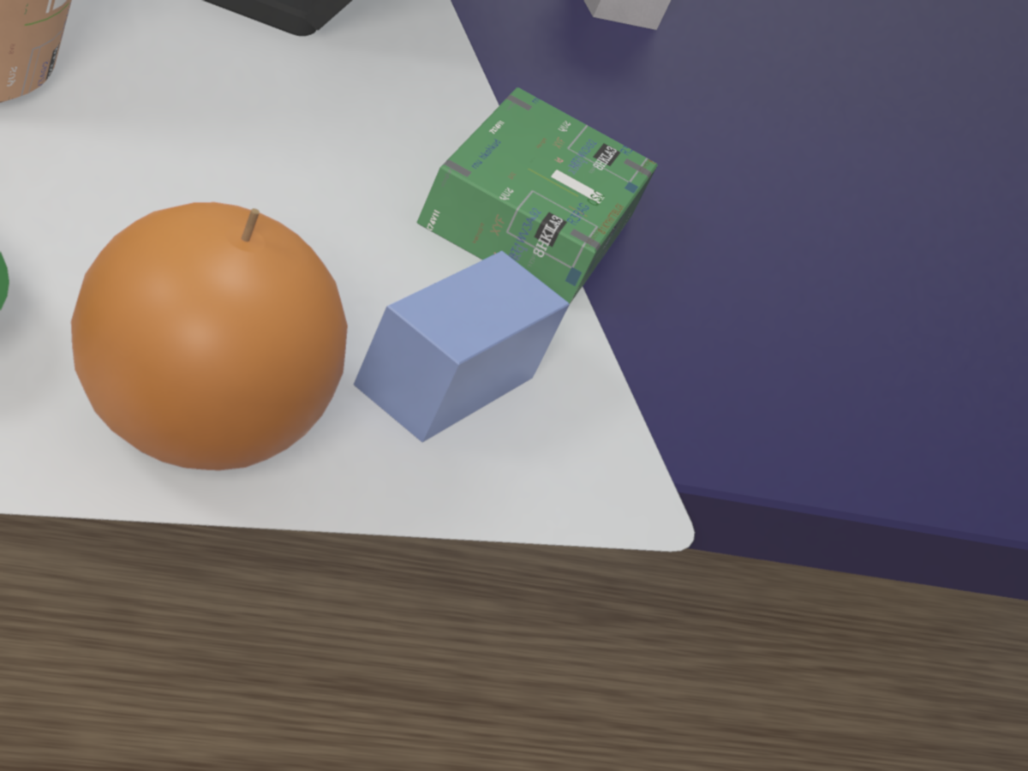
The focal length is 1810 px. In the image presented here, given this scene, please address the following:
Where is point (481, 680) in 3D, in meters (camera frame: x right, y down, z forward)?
(-0.028, 0.247, 1.515)

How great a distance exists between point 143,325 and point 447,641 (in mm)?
1063

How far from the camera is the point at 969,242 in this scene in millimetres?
857

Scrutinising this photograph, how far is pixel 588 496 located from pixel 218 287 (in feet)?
0.54

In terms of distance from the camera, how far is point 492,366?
60.1 centimetres

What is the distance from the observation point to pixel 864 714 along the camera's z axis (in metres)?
1.66

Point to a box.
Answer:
[537,192]

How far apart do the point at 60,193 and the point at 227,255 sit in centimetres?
14.2

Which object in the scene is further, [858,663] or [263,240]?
[858,663]

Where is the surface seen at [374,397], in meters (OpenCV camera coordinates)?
(-0.046, 0.004, 0.600)

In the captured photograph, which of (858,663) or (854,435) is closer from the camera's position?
(854,435)

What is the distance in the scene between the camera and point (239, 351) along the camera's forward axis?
499 mm

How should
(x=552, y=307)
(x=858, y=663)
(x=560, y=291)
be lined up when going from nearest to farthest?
(x=552, y=307) < (x=560, y=291) < (x=858, y=663)

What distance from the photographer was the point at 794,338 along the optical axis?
2.402ft

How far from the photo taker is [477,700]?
149.6 cm

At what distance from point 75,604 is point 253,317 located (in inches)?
38.22

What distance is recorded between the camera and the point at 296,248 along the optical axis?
0.52m

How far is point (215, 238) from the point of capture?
511 millimetres
